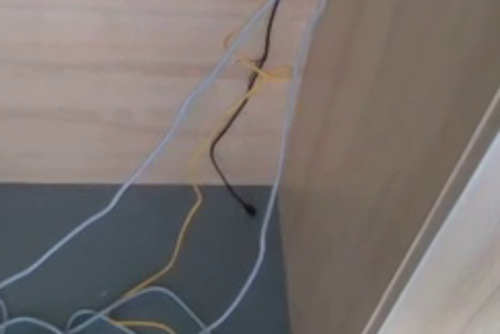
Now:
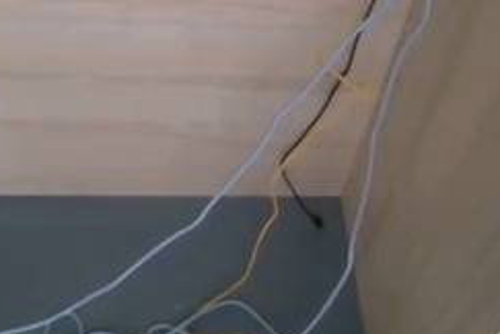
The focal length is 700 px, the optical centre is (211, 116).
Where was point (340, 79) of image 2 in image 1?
[259, 65]
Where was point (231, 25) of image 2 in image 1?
[143, 10]
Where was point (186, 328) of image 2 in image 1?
[108, 314]
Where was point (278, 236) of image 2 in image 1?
[202, 223]
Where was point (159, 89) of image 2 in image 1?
[80, 74]
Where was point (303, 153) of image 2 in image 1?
[230, 141]
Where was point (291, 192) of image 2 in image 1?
[221, 181]
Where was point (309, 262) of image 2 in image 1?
[238, 250]
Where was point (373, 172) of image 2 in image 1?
[295, 158]
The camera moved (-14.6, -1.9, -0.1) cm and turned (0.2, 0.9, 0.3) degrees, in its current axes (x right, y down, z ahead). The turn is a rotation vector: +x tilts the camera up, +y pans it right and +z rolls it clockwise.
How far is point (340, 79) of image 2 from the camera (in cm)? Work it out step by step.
In image 1: (259, 65)
Lens distortion: small
With the camera's turn undone = (259, 65) rotated by (-0.2, -0.9, -0.3) degrees = (248, 67)
Disparity in x = 248 - 340 = -92 px
Pixels from centre = 248 - 211 = 37 px
Depth = (focal length * move right - pixels from centre * move ahead) / disparity = (700 * (-14.6) - 37 * (-0.1)) / (-92) = (-10220 - (-3.7)) / (-92) = -10216.3 / (-92) = 111.0 cm
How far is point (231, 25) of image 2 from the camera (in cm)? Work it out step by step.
In image 1: (143, 10)
Lens distortion: small
With the camera's turn undone = (143, 10) rotated by (-0.2, -0.9, -0.3) degrees = (131, 13)
Disparity in x = 131 - 231 = -100 px
Pixels from centre = 131 - 211 = -80 px
Depth = (focal length * move right - pixels from centre * move ahead) / disparity = (700 * (-14.6) - (-80) * (-0.1)) / (-100) = (-10220 - 8) / (-100) = -10228 / (-100) = 102.3 cm
